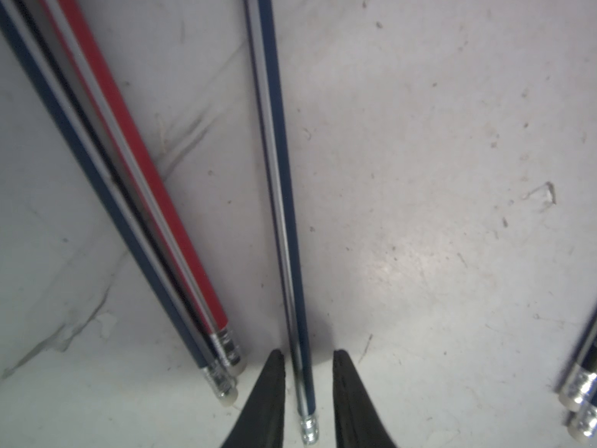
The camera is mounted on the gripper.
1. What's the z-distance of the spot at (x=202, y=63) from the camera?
0.072 metres or so.
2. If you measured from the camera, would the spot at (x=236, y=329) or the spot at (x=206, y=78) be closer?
Should be the spot at (x=206, y=78).
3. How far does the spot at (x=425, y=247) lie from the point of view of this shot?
It's about 0.089 metres away.
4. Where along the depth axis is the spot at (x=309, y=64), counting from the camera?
It's roughly 0.072 metres from the lens.
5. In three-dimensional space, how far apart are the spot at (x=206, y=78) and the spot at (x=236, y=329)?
About 0.078 metres, straight-line.
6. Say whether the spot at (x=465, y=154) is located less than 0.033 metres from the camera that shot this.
Nope.
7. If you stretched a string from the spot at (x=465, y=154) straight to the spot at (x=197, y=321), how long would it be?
0.105 metres or so.
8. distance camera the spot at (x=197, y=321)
Close to 0.095 metres.
